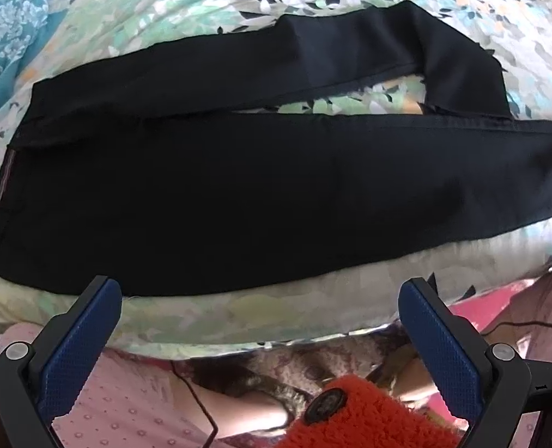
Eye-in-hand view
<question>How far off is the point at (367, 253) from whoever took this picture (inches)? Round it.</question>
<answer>12 in or so.</answer>
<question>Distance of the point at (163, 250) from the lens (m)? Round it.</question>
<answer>That's 0.33 m.</answer>
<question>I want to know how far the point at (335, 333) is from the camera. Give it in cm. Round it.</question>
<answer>It's roughly 32 cm from the lens.</answer>
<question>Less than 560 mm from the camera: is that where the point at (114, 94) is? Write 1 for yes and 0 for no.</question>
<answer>1</answer>
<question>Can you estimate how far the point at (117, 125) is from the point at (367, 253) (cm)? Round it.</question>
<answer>They're about 33 cm apart.</answer>
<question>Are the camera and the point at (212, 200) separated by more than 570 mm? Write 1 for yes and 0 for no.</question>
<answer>0</answer>
